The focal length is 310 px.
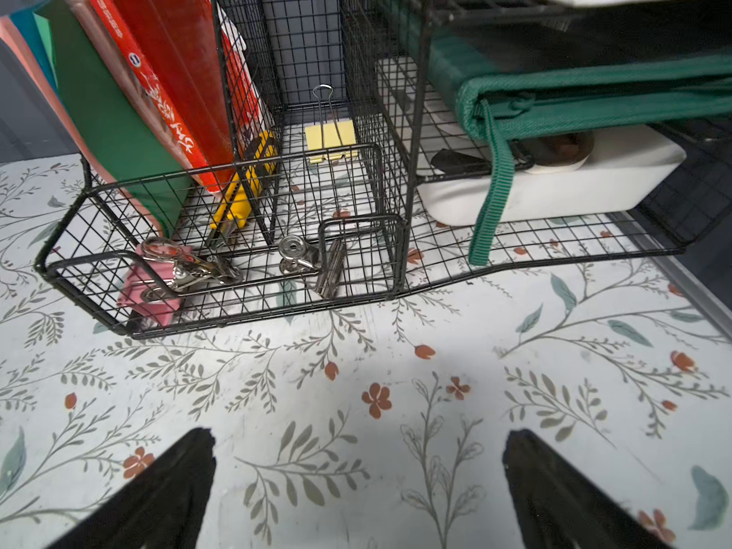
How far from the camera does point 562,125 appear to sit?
156 millimetres

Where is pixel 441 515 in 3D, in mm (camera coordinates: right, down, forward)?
(36, 108, 150)

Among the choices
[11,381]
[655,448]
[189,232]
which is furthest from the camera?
[189,232]

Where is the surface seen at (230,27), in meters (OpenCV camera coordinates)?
(-0.135, -0.229, 0.300)

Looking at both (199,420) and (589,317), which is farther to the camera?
(589,317)

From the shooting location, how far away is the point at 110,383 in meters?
0.193

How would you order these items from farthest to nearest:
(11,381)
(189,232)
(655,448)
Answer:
(189,232) > (11,381) > (655,448)

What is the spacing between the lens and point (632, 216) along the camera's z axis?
0.838ft

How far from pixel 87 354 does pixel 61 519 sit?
90 mm

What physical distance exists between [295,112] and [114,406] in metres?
0.350

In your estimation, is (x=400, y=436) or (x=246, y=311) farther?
(x=246, y=311)

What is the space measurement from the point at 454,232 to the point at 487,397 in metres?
0.124

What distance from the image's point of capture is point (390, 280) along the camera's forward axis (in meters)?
0.227

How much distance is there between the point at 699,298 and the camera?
214mm

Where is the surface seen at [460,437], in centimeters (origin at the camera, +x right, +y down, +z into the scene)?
(5.1, 8.3, 17.0)

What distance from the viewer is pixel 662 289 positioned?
0.225 m

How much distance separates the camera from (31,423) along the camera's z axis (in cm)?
18.0

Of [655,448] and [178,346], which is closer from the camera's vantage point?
[655,448]

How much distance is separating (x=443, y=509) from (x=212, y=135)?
0.307 m

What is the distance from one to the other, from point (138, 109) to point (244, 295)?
0.149m

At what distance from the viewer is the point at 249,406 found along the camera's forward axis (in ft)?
0.600

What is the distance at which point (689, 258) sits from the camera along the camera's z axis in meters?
0.226

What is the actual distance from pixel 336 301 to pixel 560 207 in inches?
7.08
